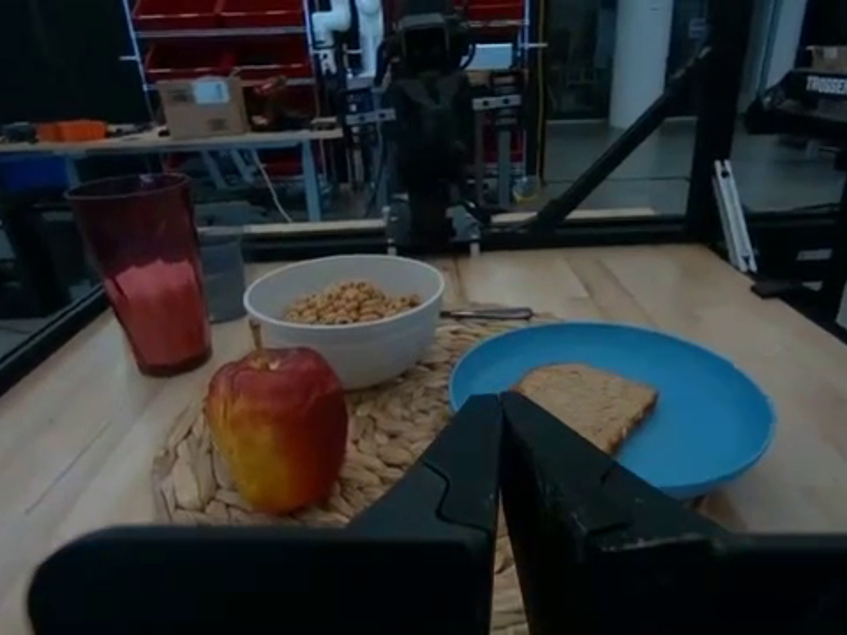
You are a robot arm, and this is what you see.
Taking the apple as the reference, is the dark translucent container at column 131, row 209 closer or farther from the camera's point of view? farther
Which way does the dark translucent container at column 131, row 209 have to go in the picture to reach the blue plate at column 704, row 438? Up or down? down
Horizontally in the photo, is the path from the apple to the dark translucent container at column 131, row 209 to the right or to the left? left
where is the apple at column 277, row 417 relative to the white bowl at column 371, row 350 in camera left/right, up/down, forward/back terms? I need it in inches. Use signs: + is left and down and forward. (1.3, 1.1, -3.7)
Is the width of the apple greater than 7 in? Nope
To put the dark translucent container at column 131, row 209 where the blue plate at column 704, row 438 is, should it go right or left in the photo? right
